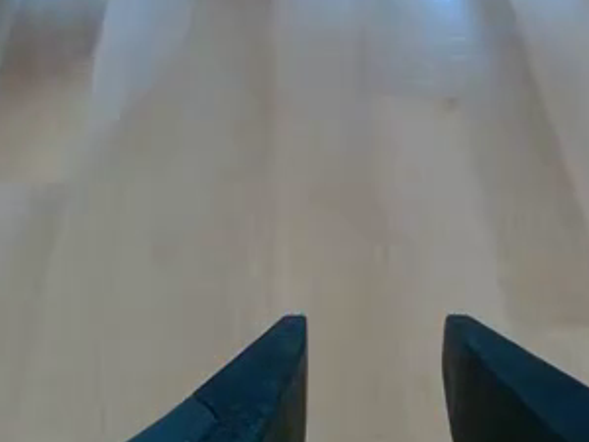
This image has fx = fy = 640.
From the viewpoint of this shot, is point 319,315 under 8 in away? Nope
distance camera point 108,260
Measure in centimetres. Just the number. 27.0
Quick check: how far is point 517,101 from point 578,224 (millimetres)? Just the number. 81
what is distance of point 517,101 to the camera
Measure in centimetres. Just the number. 33.6
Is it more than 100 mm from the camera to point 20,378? Yep
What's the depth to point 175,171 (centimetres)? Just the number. 29.9
